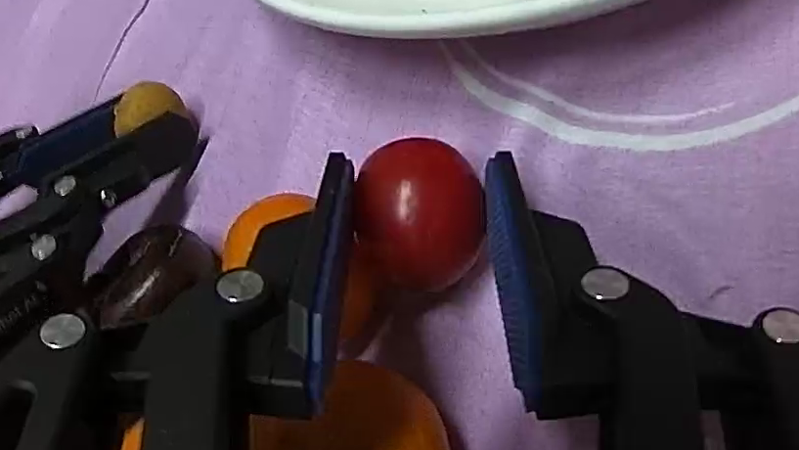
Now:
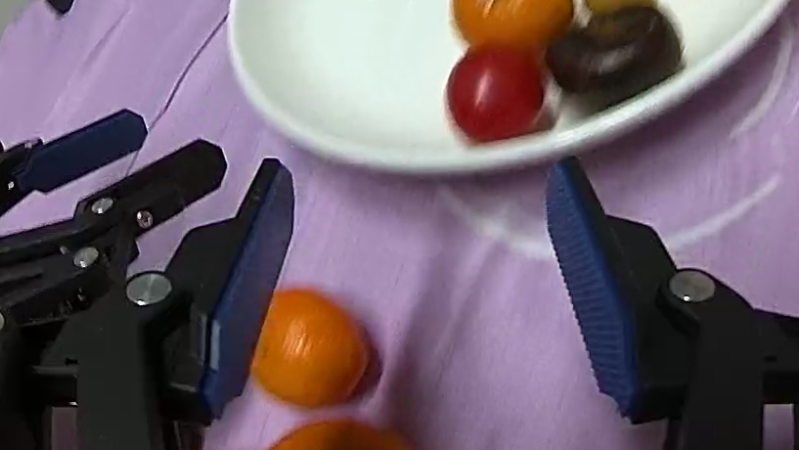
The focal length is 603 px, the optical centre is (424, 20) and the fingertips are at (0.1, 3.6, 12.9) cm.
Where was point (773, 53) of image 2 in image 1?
out of view
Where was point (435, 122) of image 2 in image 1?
out of view
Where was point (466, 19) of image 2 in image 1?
out of view
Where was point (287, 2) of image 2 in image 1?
out of view
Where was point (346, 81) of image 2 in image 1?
out of view
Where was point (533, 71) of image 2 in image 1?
out of view
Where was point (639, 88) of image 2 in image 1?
out of view
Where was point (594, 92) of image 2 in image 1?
out of view
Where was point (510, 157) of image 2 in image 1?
[549, 11]
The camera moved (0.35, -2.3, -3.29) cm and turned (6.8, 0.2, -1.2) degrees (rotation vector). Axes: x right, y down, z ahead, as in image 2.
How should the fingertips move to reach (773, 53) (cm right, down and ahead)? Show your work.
Match in image 1: out of view, so can't triangulate
Depth ≈ 17.1 cm
Right of the camera ≈ 11.3 cm
Down from the camera ≈ 1.1 cm
From the fingertips = (right, down, depth) − fingertips = (11.3, 1.1, 17.1) − (0.1, 3.6, 12.9) = (11.2, -2.5, 4.2) cm
Between the fingers? no
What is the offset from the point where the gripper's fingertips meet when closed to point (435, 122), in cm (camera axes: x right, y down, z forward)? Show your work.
Match in image 1: out of view, so can't triangulate
Depth ≈ 20.6 cm
Right of the camera = (x − centre x) × depth ÷ focal length = (435 − 424) × 20.6 ÷ 603 = 0.4 cm
Down from the camera = (y − centre y) × depth ÷ focal length = (122 − 20) × 20.6 ÷ 603 = 3.5 cm
From the fingertips = (right, down, depth) − fingertips = (0.4, 3.5, 20.6) − (0.1, 3.6, 12.9) = (0.3, -0.1, 7.7) cm
Between the fingers? no
